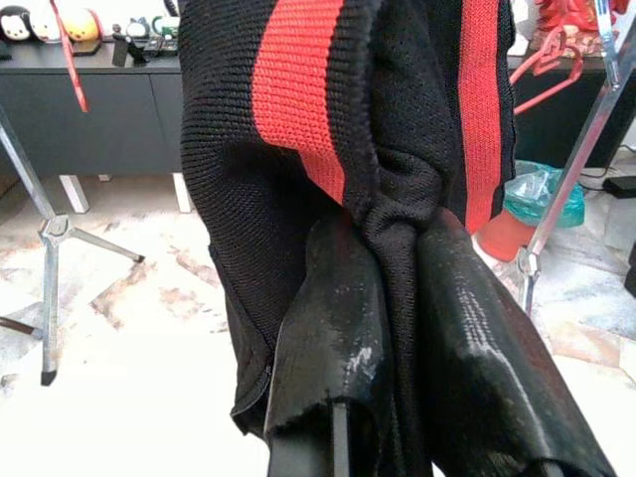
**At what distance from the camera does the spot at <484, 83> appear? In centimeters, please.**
~10.9cm

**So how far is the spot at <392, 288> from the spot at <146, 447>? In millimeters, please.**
~922mm

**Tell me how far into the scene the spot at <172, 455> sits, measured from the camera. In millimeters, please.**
~789mm

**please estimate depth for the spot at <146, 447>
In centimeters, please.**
~80.0cm

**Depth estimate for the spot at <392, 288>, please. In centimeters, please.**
~6.7cm

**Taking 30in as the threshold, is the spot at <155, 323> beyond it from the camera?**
yes

